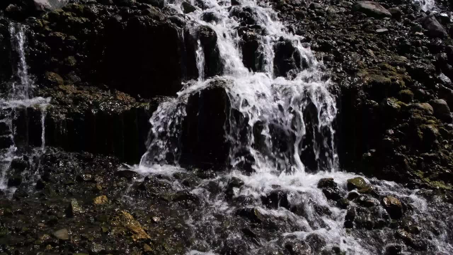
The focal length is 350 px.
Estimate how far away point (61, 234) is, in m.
5.004
